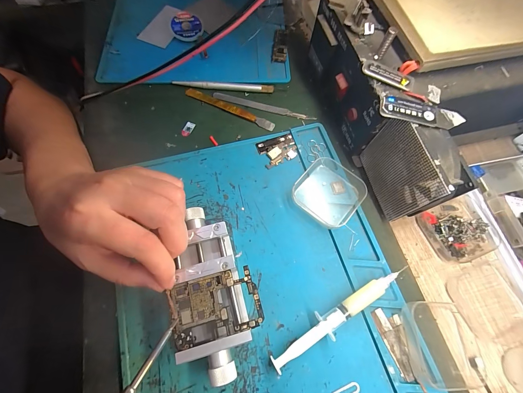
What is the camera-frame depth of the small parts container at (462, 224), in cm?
24.9
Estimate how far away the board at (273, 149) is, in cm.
28.1
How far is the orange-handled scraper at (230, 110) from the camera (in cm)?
30.2
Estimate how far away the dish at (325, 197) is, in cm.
25.7
